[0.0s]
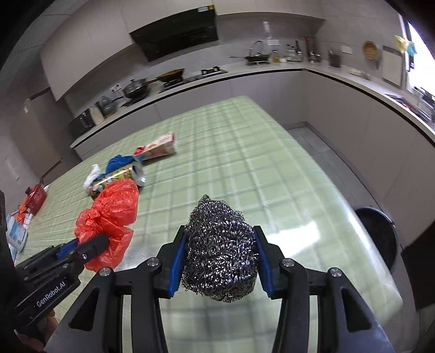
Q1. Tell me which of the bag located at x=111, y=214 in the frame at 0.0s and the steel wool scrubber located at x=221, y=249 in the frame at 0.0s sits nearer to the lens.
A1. the steel wool scrubber

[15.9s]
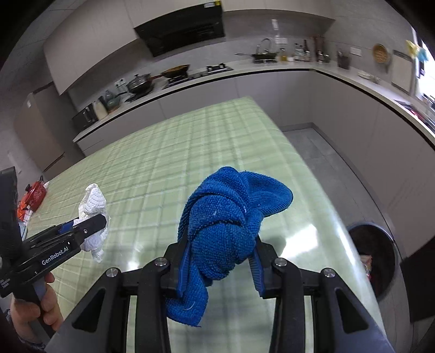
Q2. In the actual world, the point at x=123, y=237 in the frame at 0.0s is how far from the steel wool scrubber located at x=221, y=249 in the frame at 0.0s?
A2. Roughly 109 millimeters.

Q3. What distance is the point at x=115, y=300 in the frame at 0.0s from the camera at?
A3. The camera is 54 millimeters from the point at x=115, y=300 in the frame at 0.0s.

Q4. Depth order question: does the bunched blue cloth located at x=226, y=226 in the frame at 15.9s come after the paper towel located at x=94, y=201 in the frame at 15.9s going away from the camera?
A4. no

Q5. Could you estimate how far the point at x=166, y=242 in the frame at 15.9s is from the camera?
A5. 222 millimeters from the camera.

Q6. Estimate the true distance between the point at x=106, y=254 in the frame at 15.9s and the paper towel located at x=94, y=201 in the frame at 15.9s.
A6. Roughly 129 millimeters.

